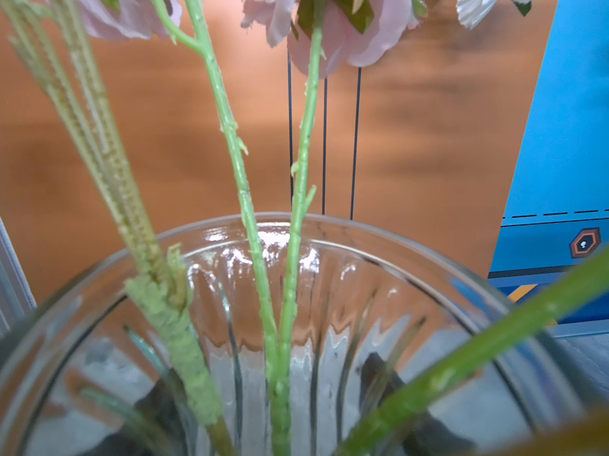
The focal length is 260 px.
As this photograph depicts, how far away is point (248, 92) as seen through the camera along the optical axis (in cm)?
25.3

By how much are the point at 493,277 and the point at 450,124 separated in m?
0.223

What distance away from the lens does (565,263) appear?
40.7 centimetres

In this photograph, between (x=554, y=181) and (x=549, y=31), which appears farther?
(x=554, y=181)

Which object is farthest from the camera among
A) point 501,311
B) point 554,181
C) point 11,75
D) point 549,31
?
point 554,181

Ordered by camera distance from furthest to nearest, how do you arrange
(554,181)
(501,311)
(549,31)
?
1. (554,181)
2. (549,31)
3. (501,311)

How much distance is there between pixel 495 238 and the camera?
1.214 feet

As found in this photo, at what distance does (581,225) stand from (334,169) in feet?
1.174

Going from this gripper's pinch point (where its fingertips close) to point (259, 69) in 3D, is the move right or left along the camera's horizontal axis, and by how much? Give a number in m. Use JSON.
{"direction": "left", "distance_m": 0.036}

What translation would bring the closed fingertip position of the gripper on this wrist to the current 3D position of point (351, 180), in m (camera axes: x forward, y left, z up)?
(0.211, -0.063, 0.101)

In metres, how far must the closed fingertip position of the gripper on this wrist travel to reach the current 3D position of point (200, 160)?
0.232

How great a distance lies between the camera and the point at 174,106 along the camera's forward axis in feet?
0.802

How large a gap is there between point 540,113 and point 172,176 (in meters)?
0.424

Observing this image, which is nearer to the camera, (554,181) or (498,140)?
(498,140)

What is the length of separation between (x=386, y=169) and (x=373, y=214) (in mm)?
53

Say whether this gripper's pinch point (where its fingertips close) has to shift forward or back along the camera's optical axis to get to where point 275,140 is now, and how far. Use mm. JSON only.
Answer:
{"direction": "forward", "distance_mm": 179}

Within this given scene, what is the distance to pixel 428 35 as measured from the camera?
0.880 feet

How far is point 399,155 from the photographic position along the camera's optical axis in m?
0.306

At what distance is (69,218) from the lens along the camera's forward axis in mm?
259

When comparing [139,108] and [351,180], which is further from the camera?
[351,180]

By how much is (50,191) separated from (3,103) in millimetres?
83

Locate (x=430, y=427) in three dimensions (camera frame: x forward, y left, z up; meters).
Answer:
(0.067, -0.031, -0.046)

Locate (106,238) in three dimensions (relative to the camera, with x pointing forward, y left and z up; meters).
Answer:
(0.274, 0.230, -0.011)

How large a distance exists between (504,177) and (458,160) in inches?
2.72

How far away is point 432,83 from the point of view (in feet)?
0.936

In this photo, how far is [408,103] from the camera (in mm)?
288

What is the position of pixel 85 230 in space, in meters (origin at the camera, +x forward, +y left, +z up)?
(0.267, 0.250, -0.003)
